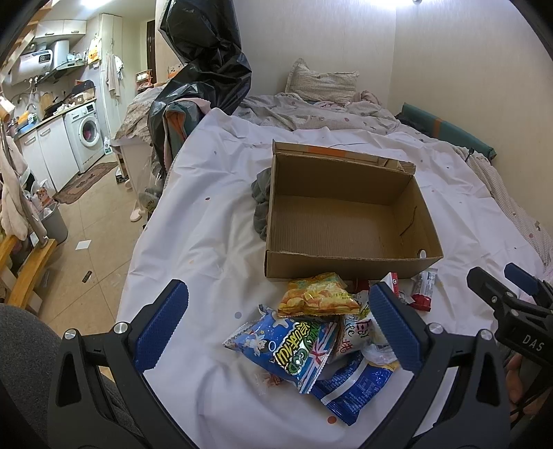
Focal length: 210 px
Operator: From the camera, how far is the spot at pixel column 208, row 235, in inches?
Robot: 15.1 inches
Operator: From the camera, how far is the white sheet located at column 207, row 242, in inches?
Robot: 14.7 inches
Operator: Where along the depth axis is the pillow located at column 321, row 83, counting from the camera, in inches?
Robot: 54.2 inches
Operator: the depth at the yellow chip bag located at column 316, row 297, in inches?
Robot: 9.2 inches
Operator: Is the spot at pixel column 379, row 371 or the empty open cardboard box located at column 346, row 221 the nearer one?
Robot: the spot at pixel column 379, row 371
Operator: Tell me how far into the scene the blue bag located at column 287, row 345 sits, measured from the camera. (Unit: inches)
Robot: 7.4 inches
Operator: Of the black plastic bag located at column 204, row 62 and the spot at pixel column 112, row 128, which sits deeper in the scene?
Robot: the spot at pixel column 112, row 128
